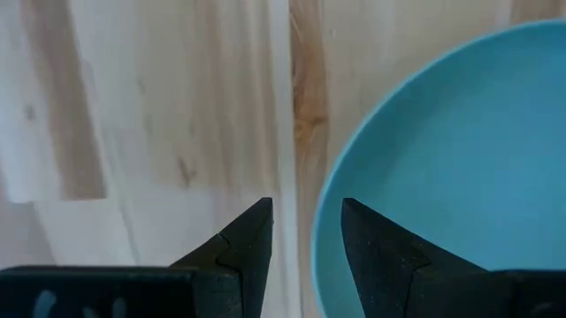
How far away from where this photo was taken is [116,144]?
13.0 cm

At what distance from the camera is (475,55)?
0.120 meters

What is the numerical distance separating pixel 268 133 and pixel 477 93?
97mm

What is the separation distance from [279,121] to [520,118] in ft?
0.376

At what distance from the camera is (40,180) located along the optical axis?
5.19 inches

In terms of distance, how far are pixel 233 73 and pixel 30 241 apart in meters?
0.129

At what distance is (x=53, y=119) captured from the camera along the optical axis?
0.413 feet

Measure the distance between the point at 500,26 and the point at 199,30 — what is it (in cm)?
13.4

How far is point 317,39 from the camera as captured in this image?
12.5 cm

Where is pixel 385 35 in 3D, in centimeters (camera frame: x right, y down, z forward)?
(4.4, -5.6, 12.6)

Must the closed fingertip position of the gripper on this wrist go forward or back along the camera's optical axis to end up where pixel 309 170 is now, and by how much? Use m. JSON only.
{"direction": "forward", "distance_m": 0.029}

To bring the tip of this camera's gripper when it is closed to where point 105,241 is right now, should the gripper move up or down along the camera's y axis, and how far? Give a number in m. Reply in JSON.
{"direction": "down", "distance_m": 0.021}

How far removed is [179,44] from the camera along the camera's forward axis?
0.399 feet

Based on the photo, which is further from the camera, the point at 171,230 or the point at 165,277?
the point at 171,230

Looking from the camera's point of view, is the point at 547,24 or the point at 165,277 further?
the point at 547,24

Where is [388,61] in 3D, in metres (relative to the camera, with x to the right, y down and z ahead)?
(0.047, -0.045, 0.129)

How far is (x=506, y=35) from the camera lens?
11.6cm

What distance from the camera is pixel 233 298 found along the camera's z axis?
0.051 m

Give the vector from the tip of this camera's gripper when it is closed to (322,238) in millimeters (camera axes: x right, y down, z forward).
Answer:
(7, 16, 20)

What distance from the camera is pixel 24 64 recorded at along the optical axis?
0.393 ft

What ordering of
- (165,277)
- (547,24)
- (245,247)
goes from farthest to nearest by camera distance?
(547,24) → (245,247) → (165,277)

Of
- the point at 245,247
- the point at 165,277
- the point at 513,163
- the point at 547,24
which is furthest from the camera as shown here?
the point at 513,163

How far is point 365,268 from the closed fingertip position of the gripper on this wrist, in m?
0.032

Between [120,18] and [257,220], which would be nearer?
[257,220]

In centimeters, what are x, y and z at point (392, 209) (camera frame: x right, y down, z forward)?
(5.4, 2.4, 14.3)

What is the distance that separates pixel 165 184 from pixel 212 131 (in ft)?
0.113

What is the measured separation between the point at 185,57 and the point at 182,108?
0.85 inches
